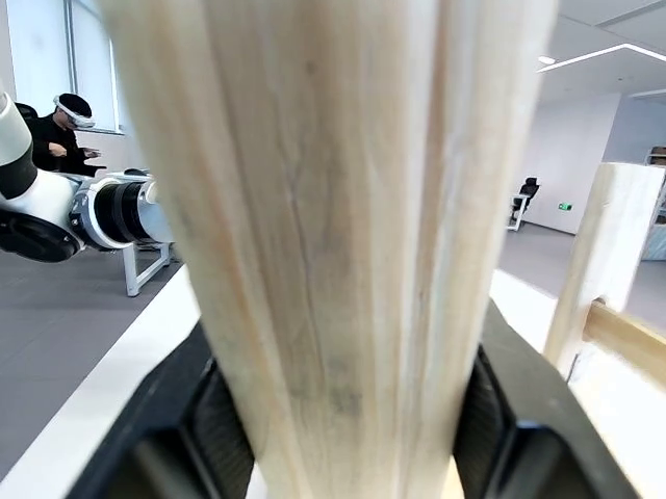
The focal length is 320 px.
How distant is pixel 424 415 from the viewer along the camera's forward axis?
0.060m

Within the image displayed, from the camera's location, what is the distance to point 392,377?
0.205ft

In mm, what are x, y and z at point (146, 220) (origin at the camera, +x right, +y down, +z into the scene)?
(-188, -40, 297)

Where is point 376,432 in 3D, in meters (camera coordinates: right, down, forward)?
(0.006, 0.036, 0.067)

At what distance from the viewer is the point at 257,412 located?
0.213ft

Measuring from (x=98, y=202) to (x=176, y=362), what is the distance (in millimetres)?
326

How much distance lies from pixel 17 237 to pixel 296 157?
0.360 meters

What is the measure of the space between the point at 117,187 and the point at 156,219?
0.192 feet

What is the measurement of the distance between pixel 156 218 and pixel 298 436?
0.956ft

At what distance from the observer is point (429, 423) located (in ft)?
0.200

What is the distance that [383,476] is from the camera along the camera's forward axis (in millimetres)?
68

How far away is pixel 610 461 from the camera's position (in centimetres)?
4.8

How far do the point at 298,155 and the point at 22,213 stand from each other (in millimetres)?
346

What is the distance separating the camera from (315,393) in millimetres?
65

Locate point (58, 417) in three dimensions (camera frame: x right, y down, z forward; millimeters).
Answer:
(-254, 136, 276)

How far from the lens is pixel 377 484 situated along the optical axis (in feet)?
0.231

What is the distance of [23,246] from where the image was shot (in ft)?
0.946

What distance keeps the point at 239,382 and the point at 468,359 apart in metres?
0.043
